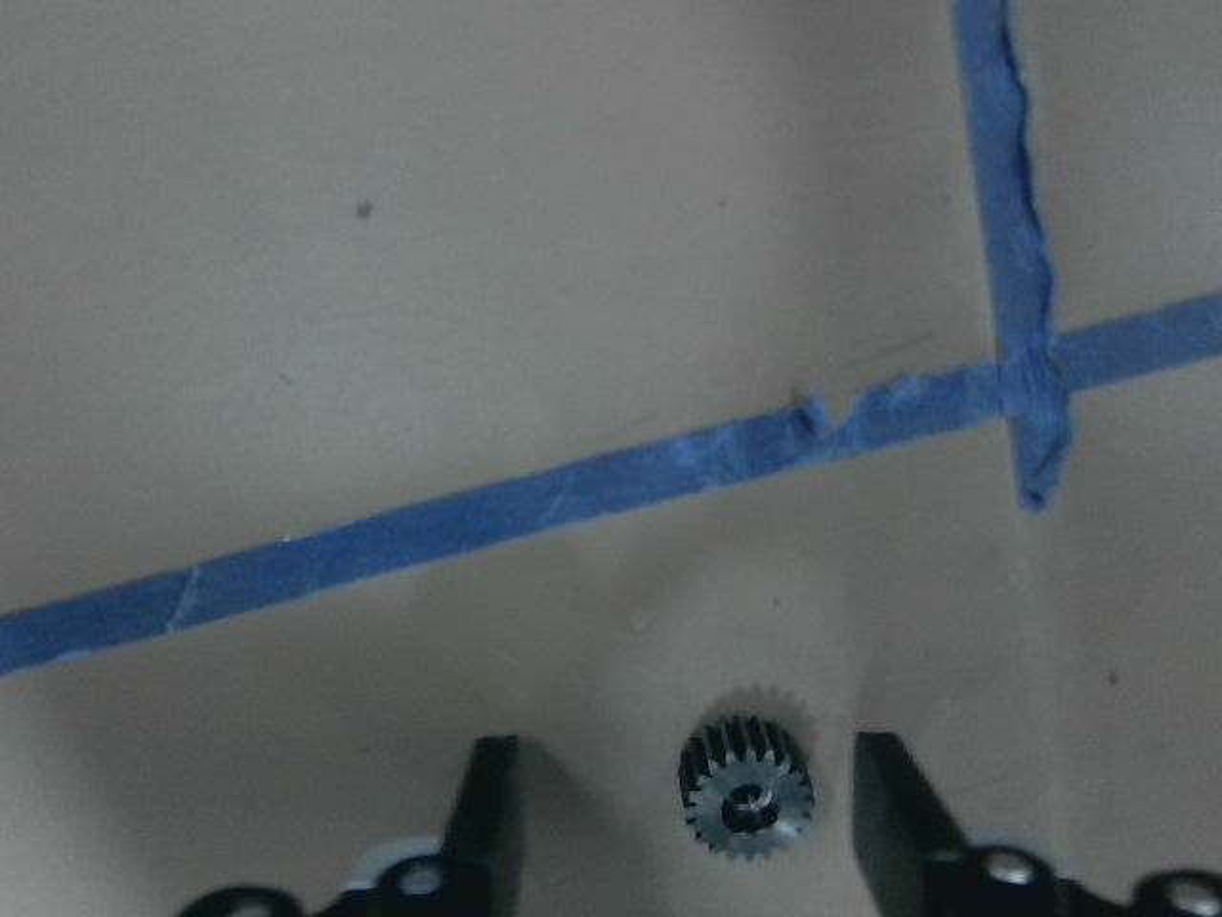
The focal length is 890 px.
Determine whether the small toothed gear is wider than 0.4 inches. yep
